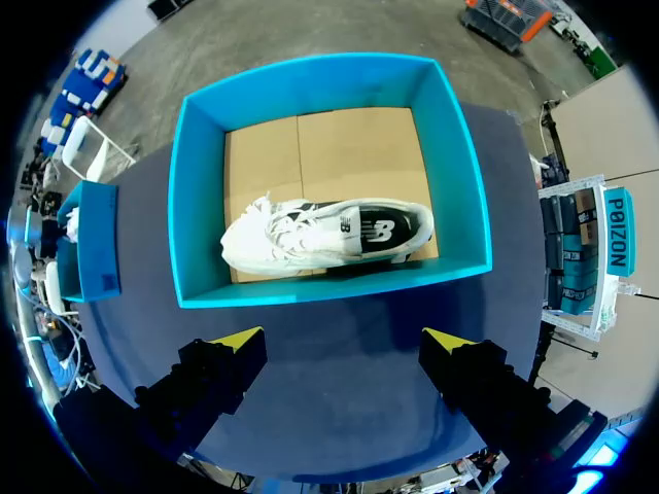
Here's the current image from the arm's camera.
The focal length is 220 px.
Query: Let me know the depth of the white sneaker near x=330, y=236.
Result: ~0.237 m
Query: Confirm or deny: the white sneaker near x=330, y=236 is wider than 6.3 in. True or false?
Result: false
